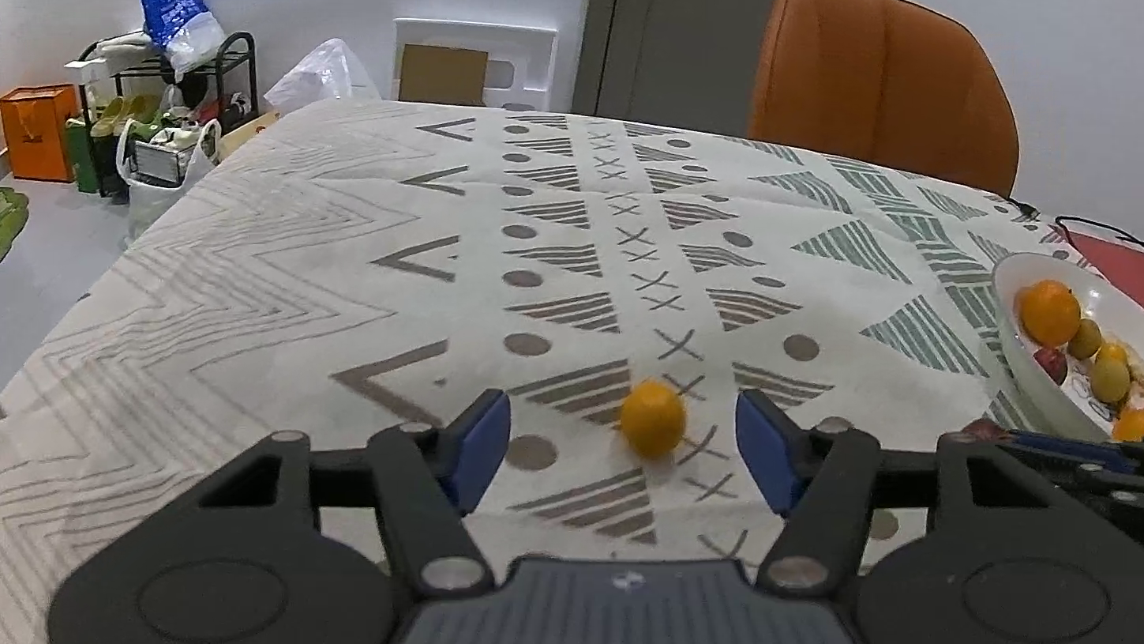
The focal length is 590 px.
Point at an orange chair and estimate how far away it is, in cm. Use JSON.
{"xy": [877, 82], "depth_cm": 74.4}
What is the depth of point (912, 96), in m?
0.758
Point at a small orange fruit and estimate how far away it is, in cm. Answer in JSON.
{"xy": [652, 418], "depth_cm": 20.1}
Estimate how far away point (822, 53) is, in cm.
67.7
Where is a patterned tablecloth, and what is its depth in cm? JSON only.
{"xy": [316, 272], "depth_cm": 24.9}
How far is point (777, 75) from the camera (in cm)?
63.7
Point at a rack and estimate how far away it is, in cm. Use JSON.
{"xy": [252, 79], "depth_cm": 144.2}
